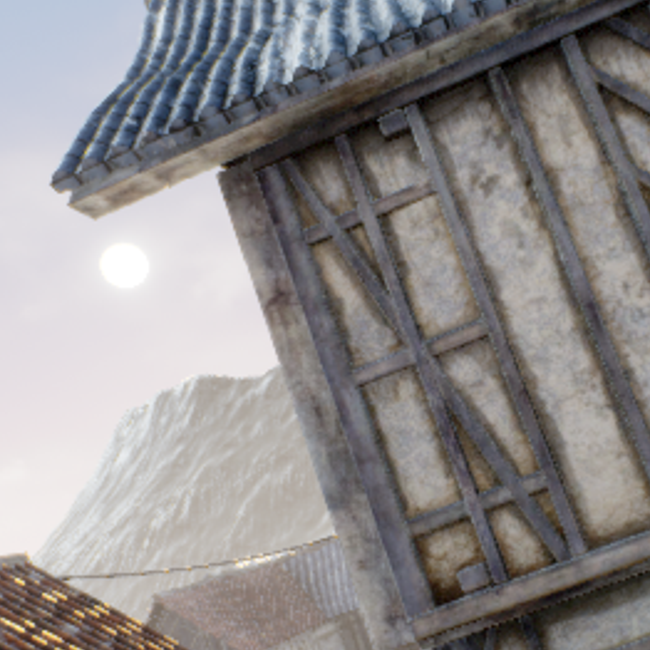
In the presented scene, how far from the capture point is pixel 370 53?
14.4 feet

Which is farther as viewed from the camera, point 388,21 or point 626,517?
point 388,21

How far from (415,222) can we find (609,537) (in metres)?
2.08

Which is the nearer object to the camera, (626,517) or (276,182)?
(626,517)

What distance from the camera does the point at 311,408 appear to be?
15.3 feet

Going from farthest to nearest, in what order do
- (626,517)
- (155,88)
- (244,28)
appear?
(244,28) > (155,88) > (626,517)

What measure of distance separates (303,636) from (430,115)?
93.2 ft

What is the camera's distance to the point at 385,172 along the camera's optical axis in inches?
187

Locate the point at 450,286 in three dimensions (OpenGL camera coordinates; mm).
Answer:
(734, 211, -4487)

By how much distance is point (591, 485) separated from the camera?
4.01 m

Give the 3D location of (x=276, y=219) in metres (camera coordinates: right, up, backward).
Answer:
(-0.24, 0.60, -4.87)

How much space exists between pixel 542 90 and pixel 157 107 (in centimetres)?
221

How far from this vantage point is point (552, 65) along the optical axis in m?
4.54

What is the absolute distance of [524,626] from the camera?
14.8 ft

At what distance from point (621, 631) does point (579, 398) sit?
148cm

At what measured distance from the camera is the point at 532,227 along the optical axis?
14.4ft

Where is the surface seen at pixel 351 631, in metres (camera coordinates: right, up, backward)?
(1.18, -12.57, -31.82)

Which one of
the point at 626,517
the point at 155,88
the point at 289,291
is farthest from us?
the point at 155,88

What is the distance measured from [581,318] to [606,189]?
2.43 ft

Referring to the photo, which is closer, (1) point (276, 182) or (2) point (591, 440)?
(2) point (591, 440)

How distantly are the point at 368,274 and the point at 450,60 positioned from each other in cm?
127

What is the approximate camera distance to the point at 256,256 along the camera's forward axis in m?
4.96

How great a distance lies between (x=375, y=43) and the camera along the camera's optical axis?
14.3 ft
